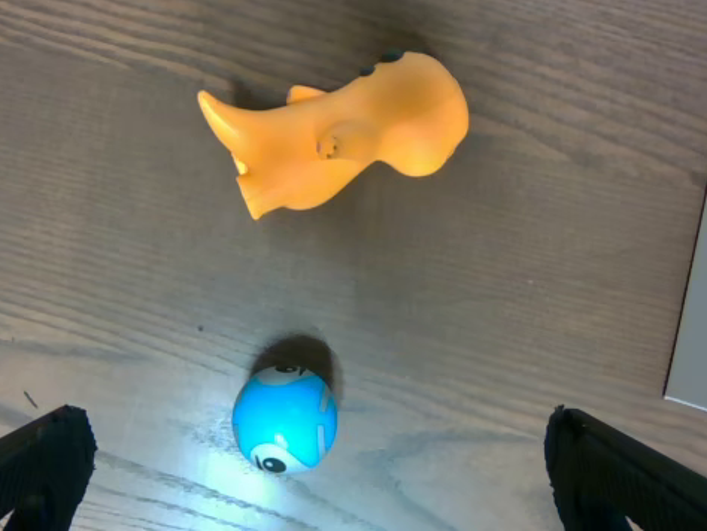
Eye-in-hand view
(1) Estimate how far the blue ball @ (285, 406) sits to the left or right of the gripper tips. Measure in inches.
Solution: left: 0.6
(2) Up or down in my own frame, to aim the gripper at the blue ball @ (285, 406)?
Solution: down
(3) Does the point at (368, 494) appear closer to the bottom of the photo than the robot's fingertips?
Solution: yes
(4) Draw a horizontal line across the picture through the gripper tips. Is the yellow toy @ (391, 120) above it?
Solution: yes
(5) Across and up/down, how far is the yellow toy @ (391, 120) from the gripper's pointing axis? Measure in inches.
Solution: right: 1.6 and up: 1.1
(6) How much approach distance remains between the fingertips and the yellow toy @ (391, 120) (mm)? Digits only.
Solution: 194
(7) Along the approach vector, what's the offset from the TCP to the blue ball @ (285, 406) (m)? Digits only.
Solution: 0.123
